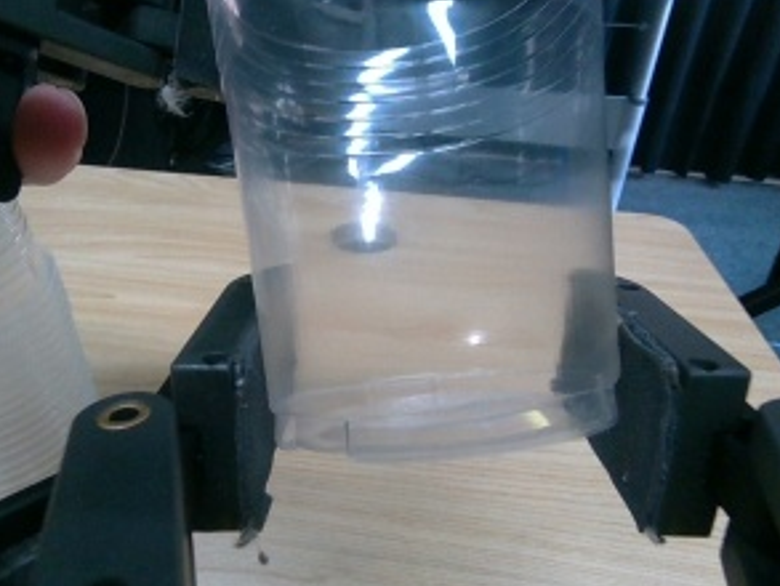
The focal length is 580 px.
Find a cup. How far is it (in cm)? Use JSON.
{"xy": [413, 222], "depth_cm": 7.2}
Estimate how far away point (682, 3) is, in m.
1.832
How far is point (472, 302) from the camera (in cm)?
7.3
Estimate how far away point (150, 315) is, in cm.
33.9
